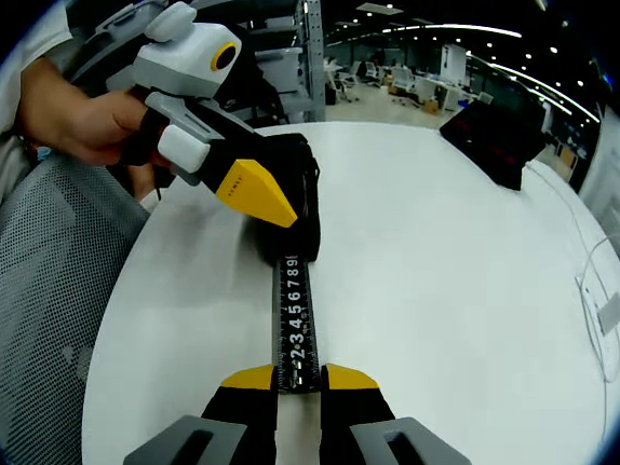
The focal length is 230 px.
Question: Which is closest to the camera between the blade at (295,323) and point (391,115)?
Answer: the blade at (295,323)

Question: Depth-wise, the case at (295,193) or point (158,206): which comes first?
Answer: the case at (295,193)

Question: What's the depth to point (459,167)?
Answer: 30.9 cm

